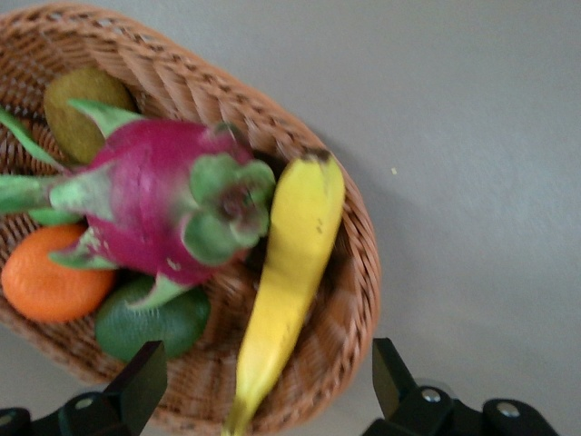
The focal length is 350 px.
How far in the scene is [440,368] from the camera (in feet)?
0.931

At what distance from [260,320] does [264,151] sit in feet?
0.371

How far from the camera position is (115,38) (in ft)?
0.696

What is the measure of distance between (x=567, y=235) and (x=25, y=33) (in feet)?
1.287

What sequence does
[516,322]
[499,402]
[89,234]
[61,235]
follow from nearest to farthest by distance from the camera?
[499,402], [89,234], [61,235], [516,322]

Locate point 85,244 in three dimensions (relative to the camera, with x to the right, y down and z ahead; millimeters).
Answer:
(-123, 15, 207)

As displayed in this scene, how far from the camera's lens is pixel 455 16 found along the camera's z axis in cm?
24.1

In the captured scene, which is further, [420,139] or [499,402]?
[420,139]

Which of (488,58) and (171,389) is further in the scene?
(171,389)

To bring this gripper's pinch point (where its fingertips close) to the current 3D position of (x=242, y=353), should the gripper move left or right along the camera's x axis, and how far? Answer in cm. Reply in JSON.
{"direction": "left", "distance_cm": 2.4}

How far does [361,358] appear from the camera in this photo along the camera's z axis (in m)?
0.217

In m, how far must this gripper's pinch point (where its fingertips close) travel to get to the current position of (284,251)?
0.055

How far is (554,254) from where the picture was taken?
255mm

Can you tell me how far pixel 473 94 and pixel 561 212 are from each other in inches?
4.15

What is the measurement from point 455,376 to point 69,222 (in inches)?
12.57

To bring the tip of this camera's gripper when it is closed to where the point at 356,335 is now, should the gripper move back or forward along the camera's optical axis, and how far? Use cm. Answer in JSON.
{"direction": "forward", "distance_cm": 5.2}

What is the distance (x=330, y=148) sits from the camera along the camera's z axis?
270mm

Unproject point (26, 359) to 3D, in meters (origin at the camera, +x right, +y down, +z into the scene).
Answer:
(-0.271, 0.142, 0.355)

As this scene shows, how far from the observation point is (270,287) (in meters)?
0.228

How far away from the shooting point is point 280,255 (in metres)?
0.205

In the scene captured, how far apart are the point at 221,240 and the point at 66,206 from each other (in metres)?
0.081

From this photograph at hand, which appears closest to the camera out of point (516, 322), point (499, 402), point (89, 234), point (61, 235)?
point (499, 402)

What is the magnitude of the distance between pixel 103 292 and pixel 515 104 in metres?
0.320

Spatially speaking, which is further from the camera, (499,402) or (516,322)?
(516,322)

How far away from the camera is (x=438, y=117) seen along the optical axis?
0.253m

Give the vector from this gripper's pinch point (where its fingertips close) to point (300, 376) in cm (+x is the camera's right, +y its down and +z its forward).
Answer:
(1.7, 5.1, 8.3)

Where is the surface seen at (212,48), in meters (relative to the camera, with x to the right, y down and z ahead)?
(-0.062, -0.133, 0.272)
